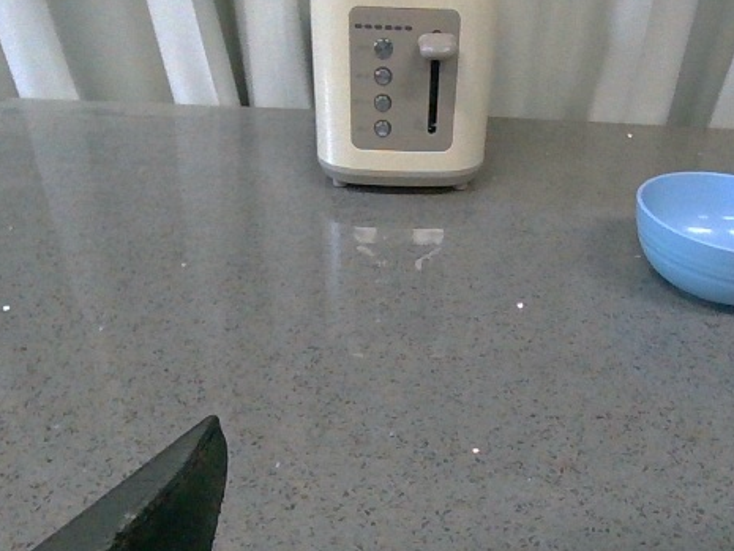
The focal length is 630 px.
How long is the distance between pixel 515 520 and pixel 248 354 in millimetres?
181

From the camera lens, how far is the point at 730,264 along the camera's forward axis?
0.367 metres

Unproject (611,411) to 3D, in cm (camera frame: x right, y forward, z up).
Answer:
(12.9, 31.9, -7.2)

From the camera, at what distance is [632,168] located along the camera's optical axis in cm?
63.7

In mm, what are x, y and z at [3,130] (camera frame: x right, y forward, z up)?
(-393, 724, 157)

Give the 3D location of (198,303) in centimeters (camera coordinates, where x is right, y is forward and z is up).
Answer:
(-10.9, 41.8, -1.9)

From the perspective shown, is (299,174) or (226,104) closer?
(299,174)

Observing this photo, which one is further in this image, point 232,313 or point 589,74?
point 589,74

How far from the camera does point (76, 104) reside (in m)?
0.810

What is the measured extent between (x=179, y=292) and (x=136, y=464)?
0.157m

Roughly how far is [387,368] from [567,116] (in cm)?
55.3

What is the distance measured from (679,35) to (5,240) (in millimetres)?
703

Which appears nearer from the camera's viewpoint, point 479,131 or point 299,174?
point 479,131

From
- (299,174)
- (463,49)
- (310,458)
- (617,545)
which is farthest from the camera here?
(299,174)

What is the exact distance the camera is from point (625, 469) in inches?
11.08

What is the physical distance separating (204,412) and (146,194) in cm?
30.5

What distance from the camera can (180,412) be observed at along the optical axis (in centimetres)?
32.5

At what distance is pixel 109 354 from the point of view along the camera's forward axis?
37.0cm

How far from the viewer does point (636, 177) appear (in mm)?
614

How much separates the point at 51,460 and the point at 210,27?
0.596 metres

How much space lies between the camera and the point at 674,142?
710 millimetres

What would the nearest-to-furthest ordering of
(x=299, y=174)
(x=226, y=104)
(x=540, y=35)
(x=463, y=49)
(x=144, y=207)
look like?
1. (x=463, y=49)
2. (x=144, y=207)
3. (x=299, y=174)
4. (x=540, y=35)
5. (x=226, y=104)

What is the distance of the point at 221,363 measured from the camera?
361 mm
